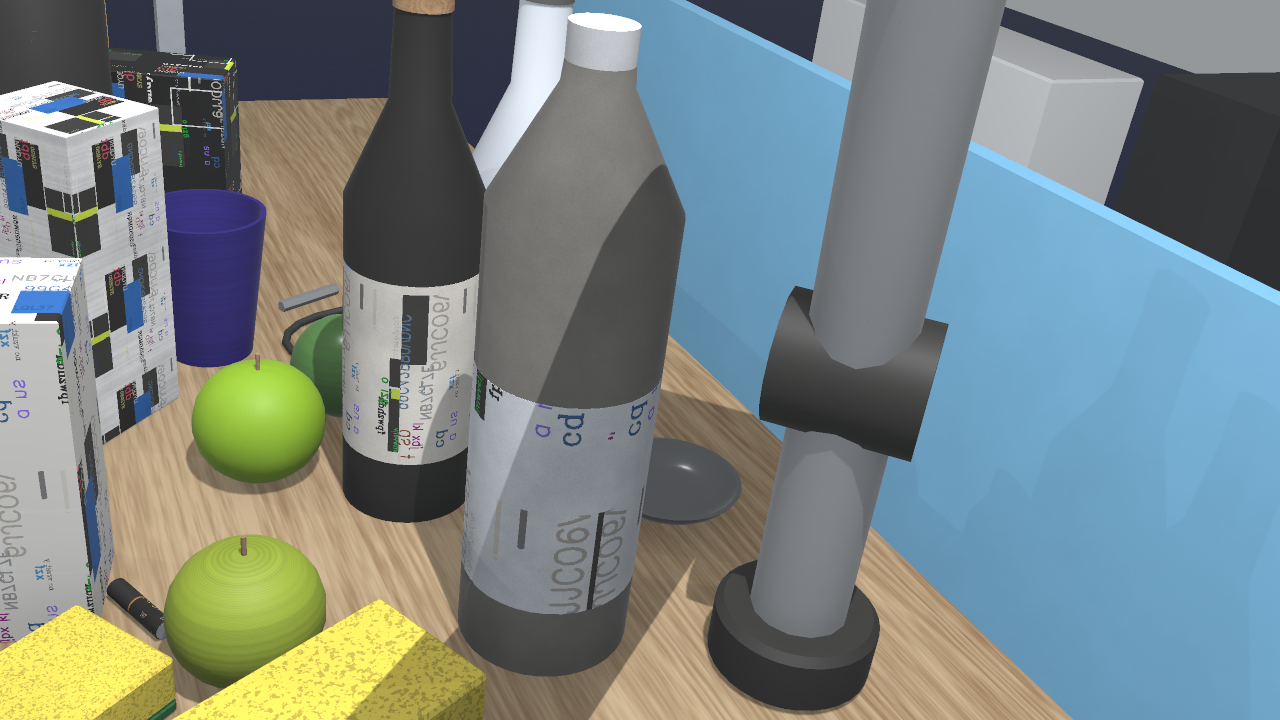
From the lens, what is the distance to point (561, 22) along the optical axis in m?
0.625

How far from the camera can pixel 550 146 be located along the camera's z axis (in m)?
0.479

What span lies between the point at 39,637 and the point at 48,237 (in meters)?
0.237

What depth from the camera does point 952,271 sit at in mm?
912

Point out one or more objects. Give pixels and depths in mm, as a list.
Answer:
- bowl (688, 483): 743 mm
- box (101, 217): 657 mm

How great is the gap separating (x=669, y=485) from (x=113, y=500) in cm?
32.3

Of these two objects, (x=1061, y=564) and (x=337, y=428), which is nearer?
(x=337, y=428)

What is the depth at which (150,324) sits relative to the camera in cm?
72.0

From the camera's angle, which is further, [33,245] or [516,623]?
[33,245]

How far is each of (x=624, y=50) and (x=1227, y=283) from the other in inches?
17.11

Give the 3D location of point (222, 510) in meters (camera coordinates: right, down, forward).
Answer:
(-0.237, 0.085, 0.669)

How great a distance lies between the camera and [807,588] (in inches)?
22.32

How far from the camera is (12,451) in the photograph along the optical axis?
20.25 inches

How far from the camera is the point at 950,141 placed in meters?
0.445

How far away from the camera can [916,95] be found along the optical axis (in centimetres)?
43.1

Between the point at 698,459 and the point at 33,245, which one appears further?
the point at 698,459

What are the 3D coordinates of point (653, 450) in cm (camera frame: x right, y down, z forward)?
(0.9, 5.8, 75.7)

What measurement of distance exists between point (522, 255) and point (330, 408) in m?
0.305
